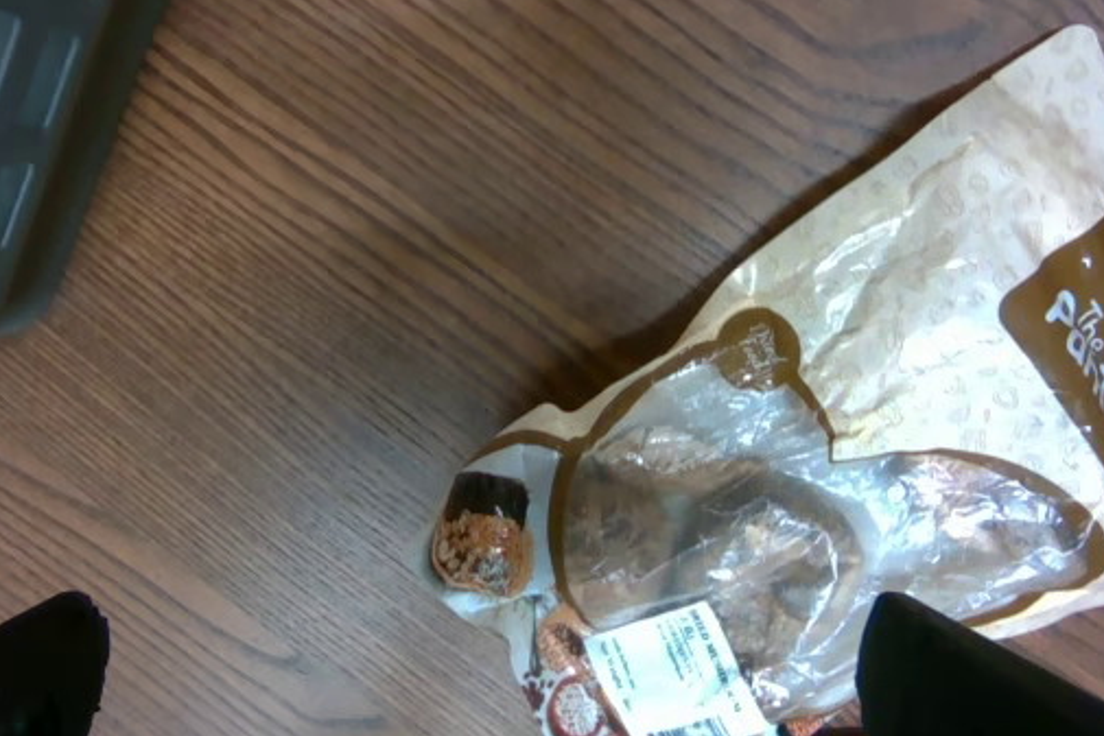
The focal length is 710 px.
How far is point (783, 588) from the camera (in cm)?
19.9
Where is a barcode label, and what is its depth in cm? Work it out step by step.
Position in the image: (674, 686)
Opposite edges: (621, 716), (733, 662)
Span in the image = sqrt((733 - 621)^2 + (716 - 662)^2) = 124 px
True span ≈ 3.7 cm
Depth = focal length * true span / span in the image = 710 * 3.7 / 124 = 21.2 cm
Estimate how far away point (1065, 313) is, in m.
0.169
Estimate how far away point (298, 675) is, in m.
0.267
